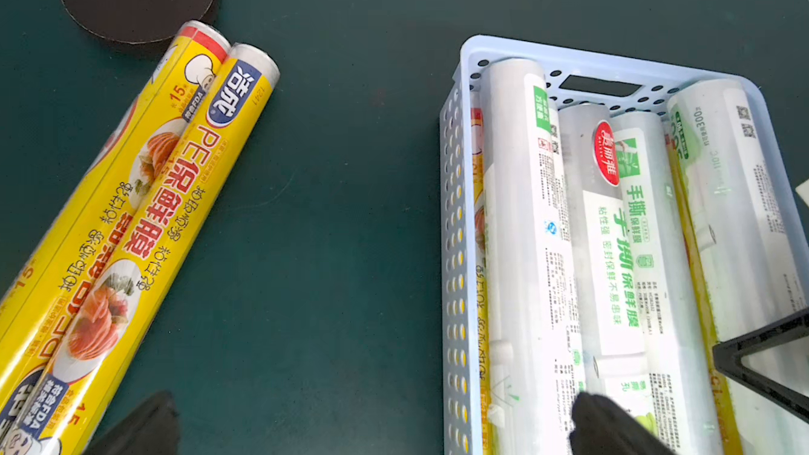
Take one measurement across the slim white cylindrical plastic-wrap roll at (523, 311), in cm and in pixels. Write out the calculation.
Physical span ≈ 5.4 cm
Opposite edges: (489, 313), (576, 308)
Apparent span = sqrt((576 - 489)^2 + (313 - 308)^2) = 87 px
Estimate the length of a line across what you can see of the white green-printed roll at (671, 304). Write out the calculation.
Physical span ≈ 4.2 cm
Opposite edges: (639, 310), (695, 300)
Apparent span = sqrt((695 - 639)^2 + (310 - 300)^2) = 57 px
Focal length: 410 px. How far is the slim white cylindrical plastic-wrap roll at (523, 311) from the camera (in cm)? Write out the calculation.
Depth = focal length * physical span / apparent span = 410 * 5.4 / 87 = 25.4 cm
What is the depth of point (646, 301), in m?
0.302
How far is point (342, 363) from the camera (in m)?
0.291
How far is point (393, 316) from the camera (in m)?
0.307
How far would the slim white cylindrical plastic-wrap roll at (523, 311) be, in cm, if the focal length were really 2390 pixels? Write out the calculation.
Depth = focal length * physical span / apparent span = 2390 * 5.4 / 87 = 148.3 cm
